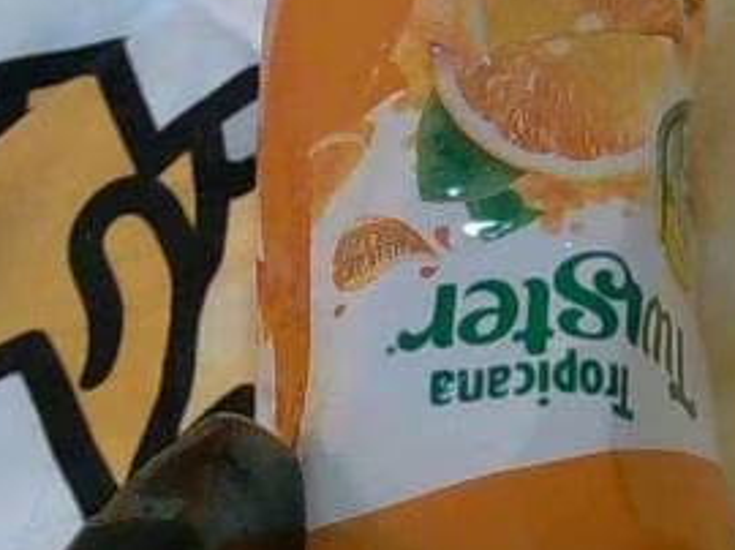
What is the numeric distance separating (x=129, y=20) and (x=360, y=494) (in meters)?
0.132

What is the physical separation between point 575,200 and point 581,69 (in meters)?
0.017

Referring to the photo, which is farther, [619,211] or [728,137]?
[728,137]

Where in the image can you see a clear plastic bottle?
(496, 420)

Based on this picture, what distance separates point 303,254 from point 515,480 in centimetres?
3.7

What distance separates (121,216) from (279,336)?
0.224 ft

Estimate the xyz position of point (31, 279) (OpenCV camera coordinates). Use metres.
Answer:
(-0.052, 0.001, 0.180)

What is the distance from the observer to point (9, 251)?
0.185 meters

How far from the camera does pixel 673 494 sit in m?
0.099

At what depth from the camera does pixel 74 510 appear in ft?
0.502

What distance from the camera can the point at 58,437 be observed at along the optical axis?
0.530 feet

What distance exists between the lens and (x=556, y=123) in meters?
0.111

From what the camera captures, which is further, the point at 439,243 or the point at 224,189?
the point at 224,189

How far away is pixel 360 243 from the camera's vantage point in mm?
113

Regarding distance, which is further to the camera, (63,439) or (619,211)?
(63,439)

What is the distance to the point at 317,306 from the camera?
11.4 cm

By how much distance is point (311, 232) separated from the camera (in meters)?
0.119

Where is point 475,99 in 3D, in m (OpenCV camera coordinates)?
(0.011, -0.017, 0.113)
